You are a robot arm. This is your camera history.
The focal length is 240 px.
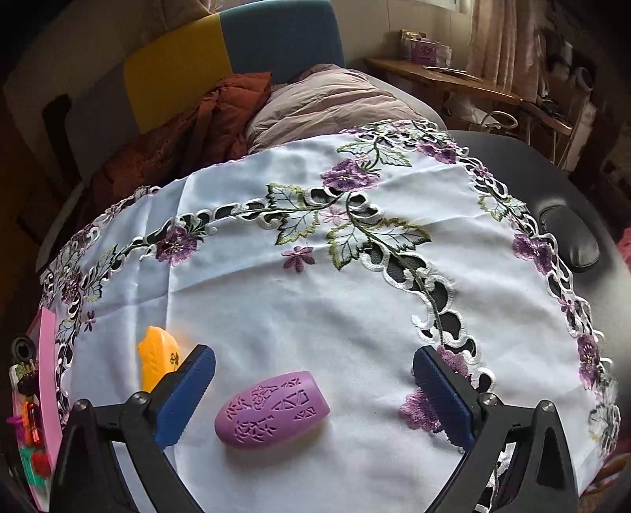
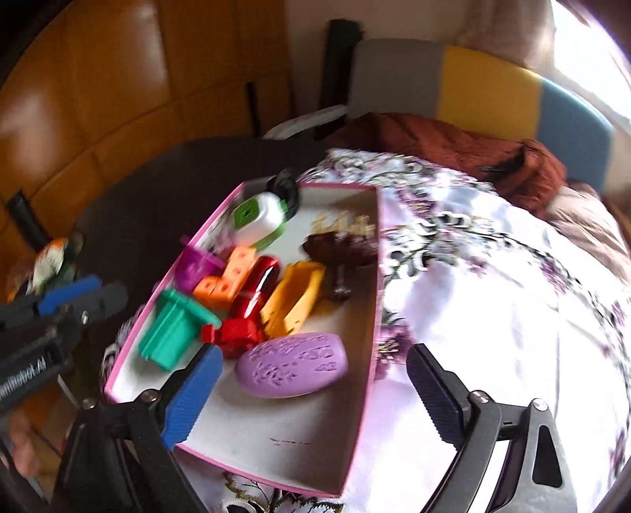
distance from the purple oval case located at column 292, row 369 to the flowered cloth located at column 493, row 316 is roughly 188 millimetres
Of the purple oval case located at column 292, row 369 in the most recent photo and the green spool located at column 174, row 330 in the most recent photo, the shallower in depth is the purple oval case.
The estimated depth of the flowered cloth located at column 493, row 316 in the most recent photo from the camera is 180 millimetres.
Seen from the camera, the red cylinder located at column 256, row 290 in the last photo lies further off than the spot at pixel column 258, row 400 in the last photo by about 38 millimetres.
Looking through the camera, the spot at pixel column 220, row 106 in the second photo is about 849 millimetres away.
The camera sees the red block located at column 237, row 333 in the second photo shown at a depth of 158 millimetres.
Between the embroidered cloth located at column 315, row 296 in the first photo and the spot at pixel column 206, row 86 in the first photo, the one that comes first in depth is the embroidered cloth located at column 315, row 296 in the first photo.
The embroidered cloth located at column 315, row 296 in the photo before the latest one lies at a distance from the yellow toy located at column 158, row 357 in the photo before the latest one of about 133 millimetres.
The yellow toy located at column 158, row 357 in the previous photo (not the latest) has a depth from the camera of 146 millimetres.
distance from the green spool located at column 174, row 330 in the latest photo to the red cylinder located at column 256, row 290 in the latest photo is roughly 75 millimetres
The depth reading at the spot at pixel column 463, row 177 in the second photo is 349 millimetres.
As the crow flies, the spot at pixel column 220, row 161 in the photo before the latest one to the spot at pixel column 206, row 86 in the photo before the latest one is 400 millimetres.
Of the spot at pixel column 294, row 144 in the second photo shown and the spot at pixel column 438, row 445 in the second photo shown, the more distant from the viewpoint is the spot at pixel column 294, row 144 in the second photo shown.
